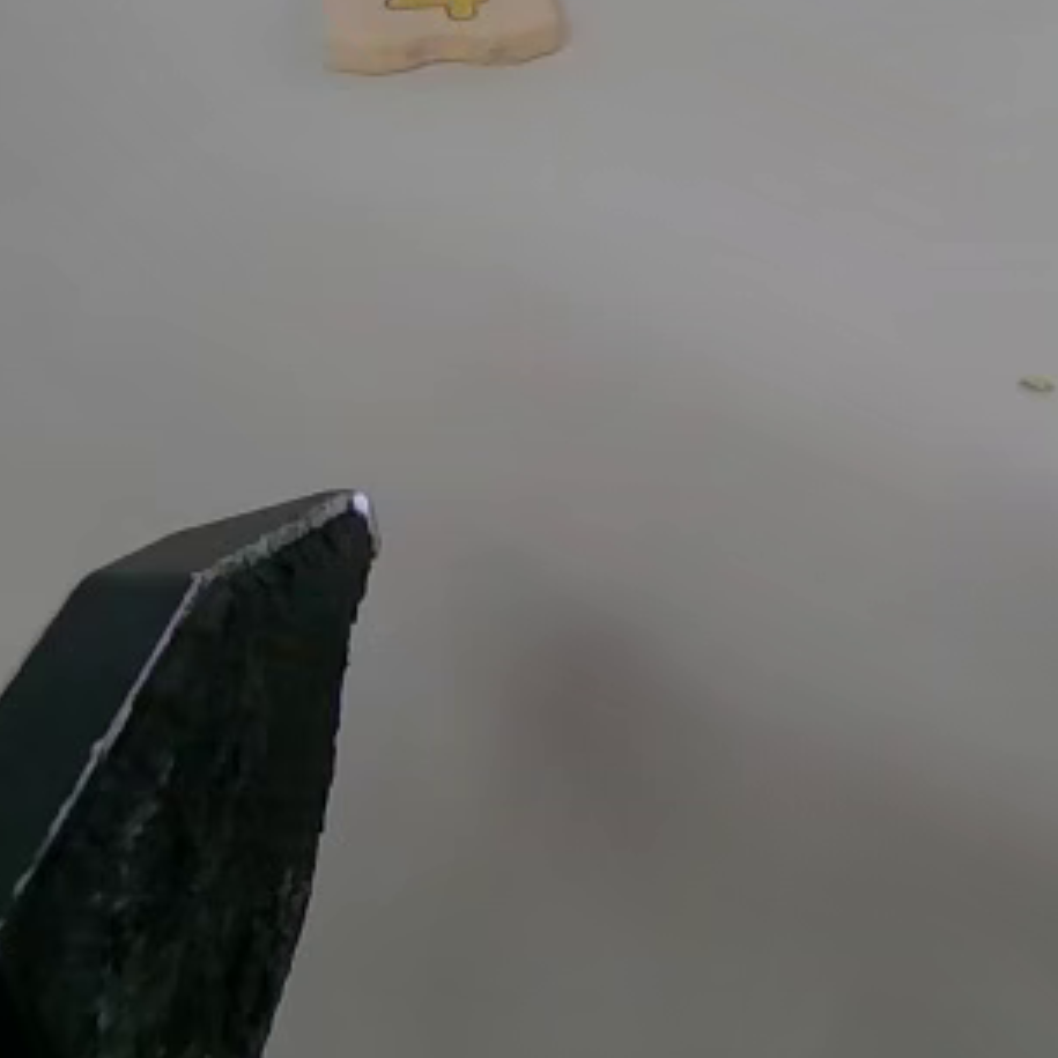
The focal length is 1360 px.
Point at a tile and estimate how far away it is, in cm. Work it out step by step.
Position in the image: (407, 8)
Opposite edges: (328, 16), (557, 2)
Span in the image = sqrt((557 - 328)^2 + (16 - 2)^2) = 229 px
Physical span ≈ 3.5 cm
Depth = focal length * physical span / span in the image = 1360 * 3.5 / 229 = 20.8 cm
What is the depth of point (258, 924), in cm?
7.6
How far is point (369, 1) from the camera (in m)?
0.210
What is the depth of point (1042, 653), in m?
0.128
